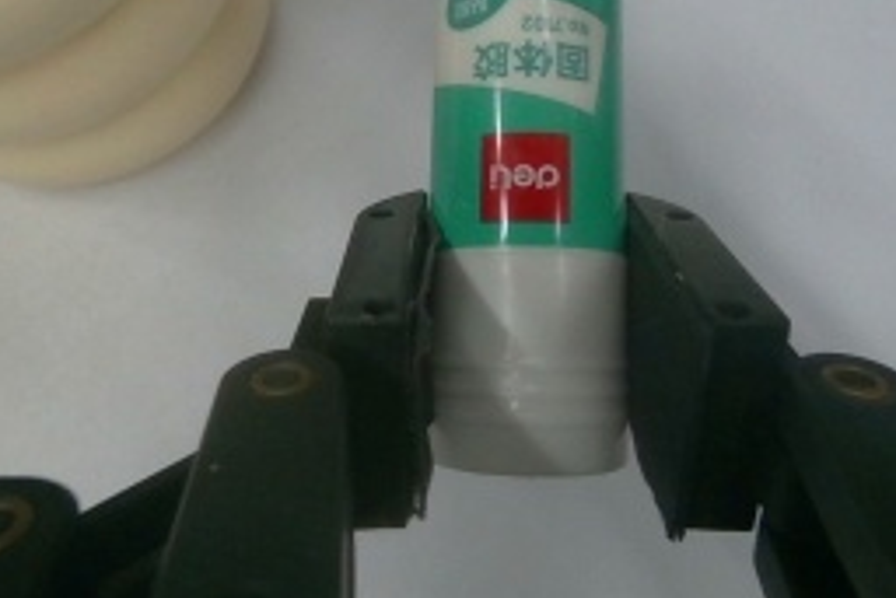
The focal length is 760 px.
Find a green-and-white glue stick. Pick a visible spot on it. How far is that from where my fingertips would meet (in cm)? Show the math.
Where the fingertips would meet: at (507, 264), depth ≈ 11.2 cm
Green-and-white glue stick: at (526, 183), depth ≈ 9.1 cm
Forward = object depth − fingertip depth = 9.1 − 11.2 = -2.1 cm
Right of the fingertips ≈ 0.1 cm
Down from the fingertips ≈ -1.1 cm
Straight-line distance = √(forward² + right² + down²) = √((-2.1)² + 0.1² + (-1.1)²) = 2.4 cm
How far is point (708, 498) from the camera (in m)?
0.077
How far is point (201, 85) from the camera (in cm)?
17.8
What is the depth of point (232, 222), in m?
0.197
